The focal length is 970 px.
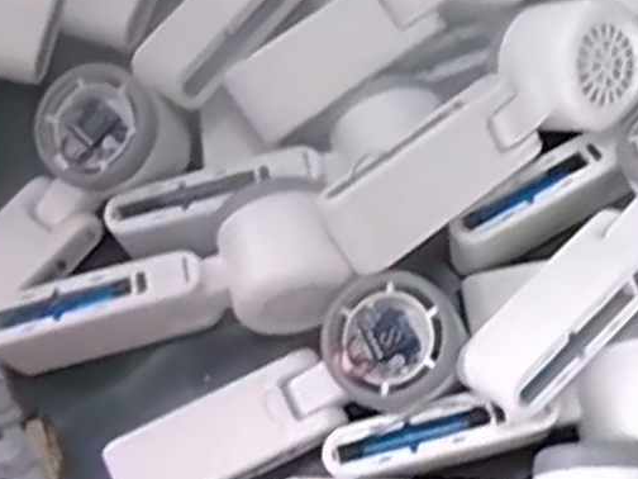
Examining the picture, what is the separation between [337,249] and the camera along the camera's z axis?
1.343 feet

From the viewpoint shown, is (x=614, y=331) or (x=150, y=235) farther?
(x=150, y=235)

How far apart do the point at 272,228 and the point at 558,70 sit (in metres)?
0.142

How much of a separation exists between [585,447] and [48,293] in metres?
0.241

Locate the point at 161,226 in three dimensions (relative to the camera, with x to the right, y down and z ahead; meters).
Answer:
(-0.071, -0.006, 0.447)

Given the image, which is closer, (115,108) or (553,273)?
(553,273)

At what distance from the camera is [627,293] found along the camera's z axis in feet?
1.275

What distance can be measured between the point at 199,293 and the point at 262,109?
90 mm

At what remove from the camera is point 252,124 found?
45.4 cm

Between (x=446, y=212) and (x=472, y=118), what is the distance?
0.136ft

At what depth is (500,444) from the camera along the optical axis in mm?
402

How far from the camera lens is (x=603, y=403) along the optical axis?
39.6cm

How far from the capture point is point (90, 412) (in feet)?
1.503

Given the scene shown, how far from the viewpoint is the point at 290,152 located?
17.86 inches

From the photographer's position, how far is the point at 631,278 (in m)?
0.388

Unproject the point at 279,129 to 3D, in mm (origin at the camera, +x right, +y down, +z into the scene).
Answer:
(-18, -51, 456)

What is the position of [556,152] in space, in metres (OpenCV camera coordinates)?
(0.109, -0.040, 0.443)

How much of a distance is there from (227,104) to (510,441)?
0.207 m

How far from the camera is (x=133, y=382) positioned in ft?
1.521

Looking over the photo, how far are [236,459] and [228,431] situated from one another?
0.013 metres

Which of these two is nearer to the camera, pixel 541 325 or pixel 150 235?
pixel 541 325
